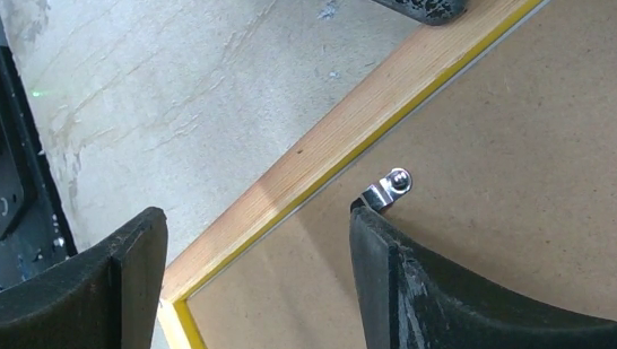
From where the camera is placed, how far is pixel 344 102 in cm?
15.5

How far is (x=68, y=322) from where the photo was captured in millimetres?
71

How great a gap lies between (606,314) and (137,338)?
0.109 meters

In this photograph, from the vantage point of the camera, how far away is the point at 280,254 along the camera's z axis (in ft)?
0.585

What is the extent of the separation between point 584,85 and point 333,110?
6.8 cm

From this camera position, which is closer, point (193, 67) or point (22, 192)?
point (193, 67)

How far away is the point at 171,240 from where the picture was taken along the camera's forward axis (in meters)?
0.239

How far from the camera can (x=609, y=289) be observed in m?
0.119

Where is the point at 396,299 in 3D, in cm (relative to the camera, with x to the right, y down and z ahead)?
(1.7, 2.5, 10.1)

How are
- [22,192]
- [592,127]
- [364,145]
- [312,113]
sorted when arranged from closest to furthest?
[592,127], [364,145], [312,113], [22,192]

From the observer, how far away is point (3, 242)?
0.355 metres

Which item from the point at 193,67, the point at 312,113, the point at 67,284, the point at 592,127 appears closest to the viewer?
the point at 67,284

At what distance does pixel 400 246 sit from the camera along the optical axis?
0.359ft

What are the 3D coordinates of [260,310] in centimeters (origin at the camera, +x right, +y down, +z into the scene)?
(-1.9, 5.1, 18.6)

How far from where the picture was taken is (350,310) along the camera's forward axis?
0.162 meters

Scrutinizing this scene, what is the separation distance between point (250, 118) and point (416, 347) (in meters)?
0.131

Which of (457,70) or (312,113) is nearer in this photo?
(457,70)

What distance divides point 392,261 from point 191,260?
11.9 centimetres

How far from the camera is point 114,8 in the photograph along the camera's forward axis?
257mm

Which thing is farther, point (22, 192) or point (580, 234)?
point (22, 192)

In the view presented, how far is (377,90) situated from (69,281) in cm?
9.9

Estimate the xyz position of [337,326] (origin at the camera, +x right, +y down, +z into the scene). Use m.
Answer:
(0.009, 0.051, 0.166)
